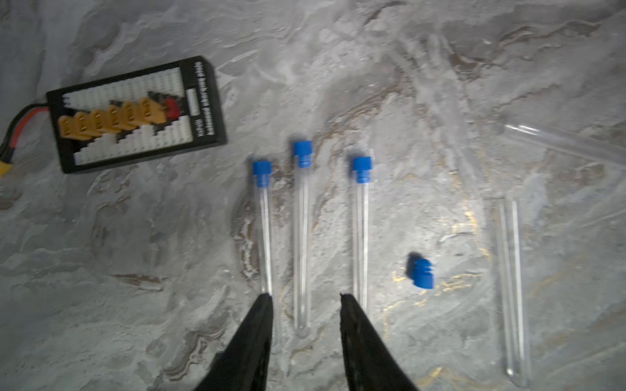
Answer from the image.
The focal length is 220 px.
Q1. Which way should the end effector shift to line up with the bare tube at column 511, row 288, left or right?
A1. Pretty sure it's right.

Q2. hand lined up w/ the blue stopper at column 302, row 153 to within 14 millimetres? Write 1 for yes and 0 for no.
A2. 0

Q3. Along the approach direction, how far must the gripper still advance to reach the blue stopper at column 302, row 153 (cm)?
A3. 11 centimetres or so.

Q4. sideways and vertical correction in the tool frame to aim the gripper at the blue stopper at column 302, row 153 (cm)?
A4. It's 1 centimetre left and 3 centimetres up in the gripper's frame.

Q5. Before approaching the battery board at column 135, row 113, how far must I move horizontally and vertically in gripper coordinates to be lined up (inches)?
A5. You'd move 5 inches left and 2 inches up.

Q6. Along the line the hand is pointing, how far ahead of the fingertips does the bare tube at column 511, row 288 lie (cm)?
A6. Looks like 7 centimetres.

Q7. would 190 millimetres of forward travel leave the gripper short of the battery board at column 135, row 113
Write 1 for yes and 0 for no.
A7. 0

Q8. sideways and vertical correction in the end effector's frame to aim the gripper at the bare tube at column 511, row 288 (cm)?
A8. The in-plane displacement from the gripper axis to the bare tube at column 511, row 288 amounts to 18 centimetres right and 7 centimetres down.

